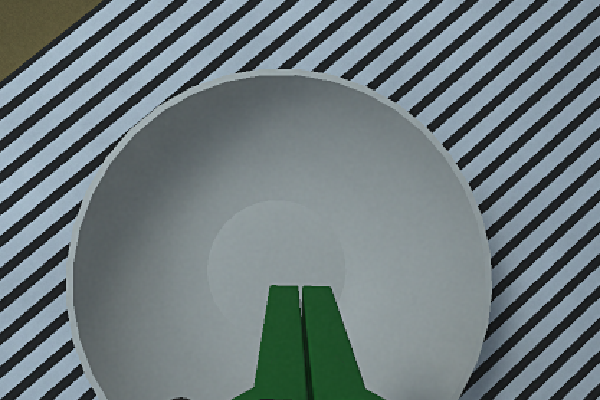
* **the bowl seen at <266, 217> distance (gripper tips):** 6.8 inches.
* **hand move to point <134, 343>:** 3.0 inches to the left, 2.8 inches down, 4.6 inches forward.
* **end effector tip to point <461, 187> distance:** 5.6 inches.
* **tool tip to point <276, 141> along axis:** 6.5 inches.
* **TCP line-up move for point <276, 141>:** 0.2 inches to the left, 0.9 inches up.
